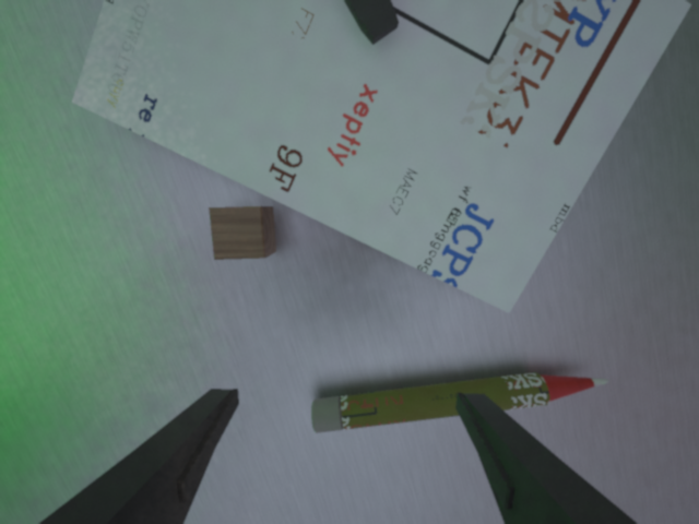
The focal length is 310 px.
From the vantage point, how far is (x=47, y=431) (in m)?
0.15

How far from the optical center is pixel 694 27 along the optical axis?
126 millimetres

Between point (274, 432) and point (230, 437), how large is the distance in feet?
0.07

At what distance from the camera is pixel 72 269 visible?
14.0 centimetres

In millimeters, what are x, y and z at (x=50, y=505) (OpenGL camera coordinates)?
(-154, -126, -160)

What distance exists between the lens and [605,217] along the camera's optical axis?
0.453 feet

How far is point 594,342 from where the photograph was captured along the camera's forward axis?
14.8cm

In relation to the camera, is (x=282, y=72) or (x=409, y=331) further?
(x=409, y=331)

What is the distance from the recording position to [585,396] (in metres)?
0.15

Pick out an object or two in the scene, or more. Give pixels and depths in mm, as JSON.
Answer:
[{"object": "cube", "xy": [243, 231], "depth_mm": 118}, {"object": "marker", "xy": [441, 400], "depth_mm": 138}, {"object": "book", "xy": [393, 117], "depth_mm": 116}]

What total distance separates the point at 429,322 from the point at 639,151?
116 mm

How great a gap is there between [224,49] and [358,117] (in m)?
0.05

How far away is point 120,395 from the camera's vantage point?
5.91 inches

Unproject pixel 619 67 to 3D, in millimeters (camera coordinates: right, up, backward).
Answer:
(100, 72, -114)

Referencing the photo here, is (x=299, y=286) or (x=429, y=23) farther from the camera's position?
(x=299, y=286)

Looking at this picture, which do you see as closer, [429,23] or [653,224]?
[429,23]

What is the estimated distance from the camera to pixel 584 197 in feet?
0.45

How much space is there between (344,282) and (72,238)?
122 mm
